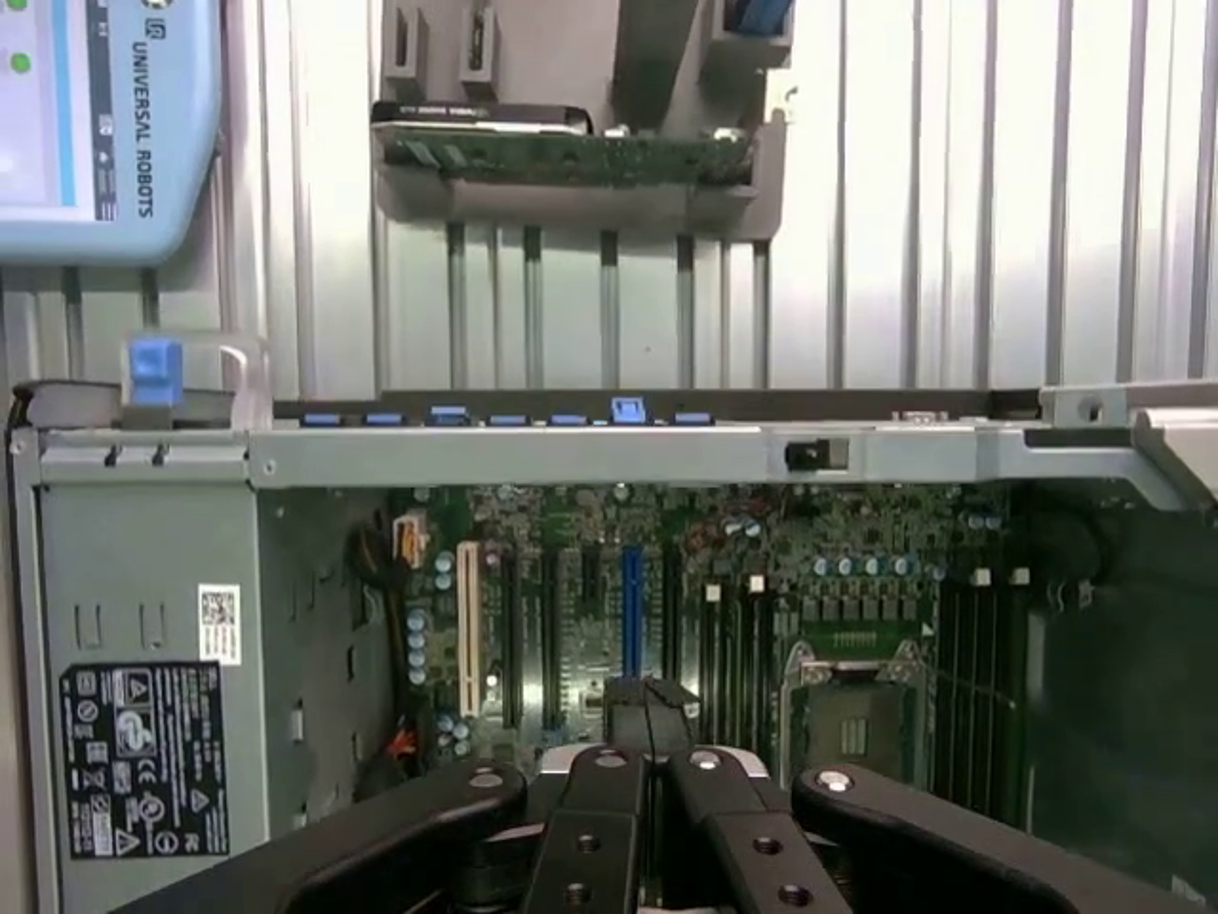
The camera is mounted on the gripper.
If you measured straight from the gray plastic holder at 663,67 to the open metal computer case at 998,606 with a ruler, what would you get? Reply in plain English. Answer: Straight-line distance, the gray plastic holder at 663,67 to the open metal computer case at 998,606: 31.4 cm.
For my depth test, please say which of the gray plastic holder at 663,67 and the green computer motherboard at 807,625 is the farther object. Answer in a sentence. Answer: Of the two, the gray plastic holder at 663,67 and the green computer motherboard at 807,625, the farther is the green computer motherboard.
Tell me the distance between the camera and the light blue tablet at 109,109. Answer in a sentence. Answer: The estimated depth of the light blue tablet at 109,109 from the camera is 35.0 cm.
